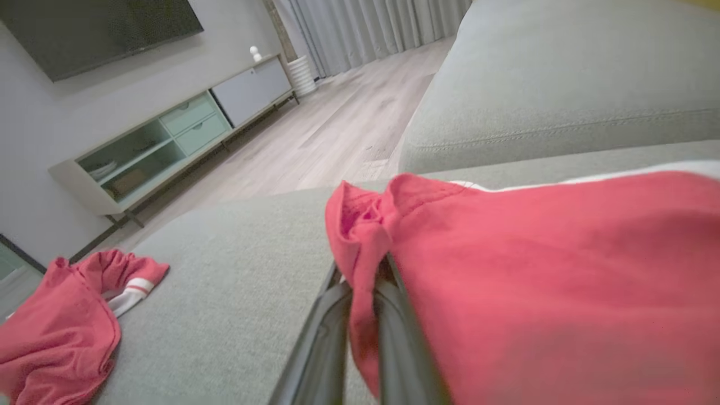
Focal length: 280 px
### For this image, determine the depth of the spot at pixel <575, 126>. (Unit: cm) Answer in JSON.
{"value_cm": 35.6}

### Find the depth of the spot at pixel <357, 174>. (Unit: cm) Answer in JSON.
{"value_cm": 119.7}

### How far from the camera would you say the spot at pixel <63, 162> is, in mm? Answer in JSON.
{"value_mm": 1392}

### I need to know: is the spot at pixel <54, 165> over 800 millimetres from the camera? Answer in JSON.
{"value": true}

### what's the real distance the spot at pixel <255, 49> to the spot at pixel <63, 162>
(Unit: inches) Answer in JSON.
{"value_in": 75.3}

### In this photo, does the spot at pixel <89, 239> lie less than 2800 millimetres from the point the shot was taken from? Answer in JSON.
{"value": true}

